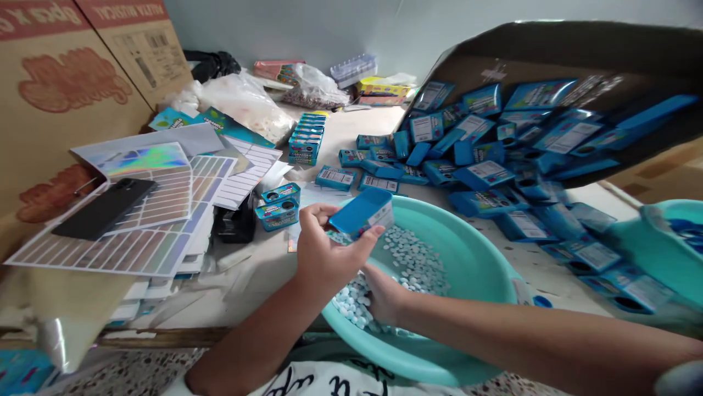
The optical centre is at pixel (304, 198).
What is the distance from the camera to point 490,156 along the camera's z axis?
1.577 feet

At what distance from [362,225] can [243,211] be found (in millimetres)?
250

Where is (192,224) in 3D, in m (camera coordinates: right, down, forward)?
(-0.201, 0.062, 0.315)

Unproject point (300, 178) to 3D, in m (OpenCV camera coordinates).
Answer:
(-0.009, -0.076, 0.501)

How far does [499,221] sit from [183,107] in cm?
86.5

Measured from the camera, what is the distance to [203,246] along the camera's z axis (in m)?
0.302

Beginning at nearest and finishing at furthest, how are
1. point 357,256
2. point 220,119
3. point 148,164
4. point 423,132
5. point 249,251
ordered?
point 357,256, point 249,251, point 148,164, point 220,119, point 423,132

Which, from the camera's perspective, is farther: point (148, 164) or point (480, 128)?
point (480, 128)

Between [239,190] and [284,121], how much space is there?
12.95 inches

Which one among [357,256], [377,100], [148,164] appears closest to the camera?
[357,256]

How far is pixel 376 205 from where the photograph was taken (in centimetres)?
19.6

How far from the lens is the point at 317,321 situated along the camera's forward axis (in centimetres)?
20.8

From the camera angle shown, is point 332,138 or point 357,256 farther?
point 332,138

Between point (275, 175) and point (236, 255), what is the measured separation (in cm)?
24.3

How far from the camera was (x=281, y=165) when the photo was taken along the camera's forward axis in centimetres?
44.5

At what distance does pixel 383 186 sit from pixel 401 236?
0.549ft

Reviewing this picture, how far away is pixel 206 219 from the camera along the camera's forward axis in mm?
329

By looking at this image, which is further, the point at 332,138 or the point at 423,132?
the point at 332,138

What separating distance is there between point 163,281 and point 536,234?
0.743 meters

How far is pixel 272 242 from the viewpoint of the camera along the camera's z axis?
0.368m

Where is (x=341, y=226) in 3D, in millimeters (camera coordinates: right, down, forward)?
(42, 42, 196)

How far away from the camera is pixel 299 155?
19.81 inches

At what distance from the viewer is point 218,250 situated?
1.142 feet
